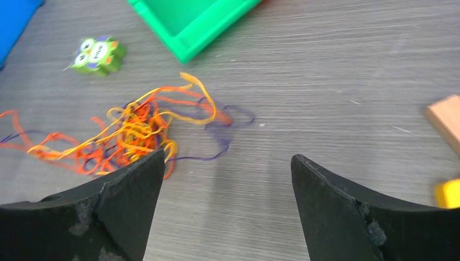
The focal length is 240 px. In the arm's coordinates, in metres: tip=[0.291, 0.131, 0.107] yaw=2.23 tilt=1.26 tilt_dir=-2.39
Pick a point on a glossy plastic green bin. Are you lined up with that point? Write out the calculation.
Glossy plastic green bin: pixel (184, 30)
Going straight down, the gripper lands at: (253, 180)
Offset right in the image ≈ -0.063 m
Offset up in the image ≈ 0.157 m
Image right, in the arm's axes = (cos(yaw), sin(yaw)) = (cos(2.23), sin(2.23)) = (-0.612, 0.790)
Image up, in the arm's axes = (-sin(yaw), cos(yaw)) = (-0.790, -0.612)
Move = offset right · image right + offset up · image up = -0.063 · (-0.612, 0.790) + 0.157 · (-0.790, -0.612) = (-0.085, -0.146) m
New position = tip + move = (0.291, 0.131) + (-0.085, -0.146) = (0.206, -0.015) m
Length of the move = √((-0.085)² + (-0.146)²) = 0.169 m
Lined up (within 0.02 m)? 0.169 ≥ 0.02, so no
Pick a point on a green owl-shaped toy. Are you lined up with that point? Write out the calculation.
Green owl-shaped toy: pixel (101, 53)
Going straight down, the gripper lands at: (253, 180)
Offset right in the image ≈ -0.200 m
Offset up in the image ≈ 0.173 m
Image right, in the arm's axes = (cos(yaw), sin(yaw)) = (cos(2.23), sin(2.23)) = (-0.612, 0.790)
Image up, in the arm's axes = (-sin(yaw), cos(yaw)) = (-0.790, -0.612)
Move = offset right · image right + offset up · image up = -0.200 · (-0.612, 0.790) + 0.173 · (-0.790, -0.612) = (-0.014, -0.264) m
New position = tip + move = (0.291, 0.131) + (-0.014, -0.264) = (0.277, -0.133) m
Length of the move = √((-0.014)² + (-0.264)²) = 0.264 m
Lined up (within 0.02 m)? 0.264 ≥ 0.02, so no
